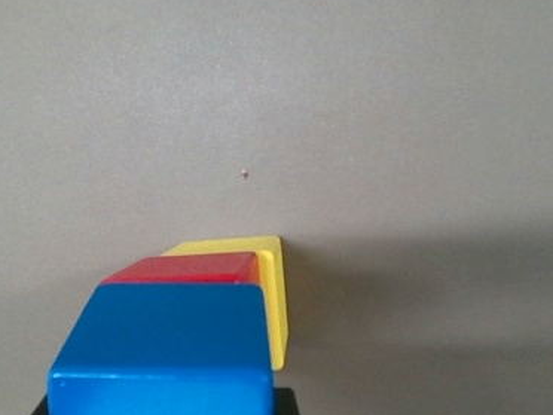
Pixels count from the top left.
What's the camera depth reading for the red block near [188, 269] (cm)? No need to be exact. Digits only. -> 20
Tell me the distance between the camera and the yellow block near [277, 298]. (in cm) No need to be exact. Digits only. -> 24
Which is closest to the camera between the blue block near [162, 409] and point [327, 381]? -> blue block near [162, 409]
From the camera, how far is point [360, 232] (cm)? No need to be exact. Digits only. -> 28
